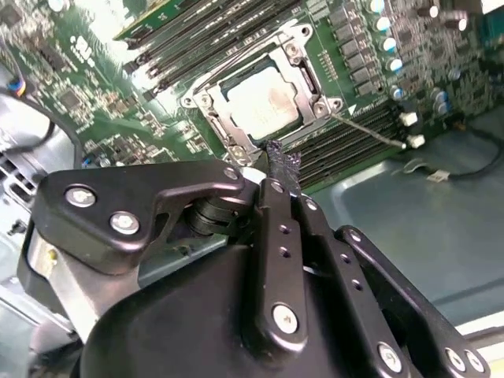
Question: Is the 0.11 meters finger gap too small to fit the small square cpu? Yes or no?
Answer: no

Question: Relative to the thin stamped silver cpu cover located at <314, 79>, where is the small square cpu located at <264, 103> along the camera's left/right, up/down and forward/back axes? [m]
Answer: 0.034 meters left / 0.015 meters down / 0.008 meters forward

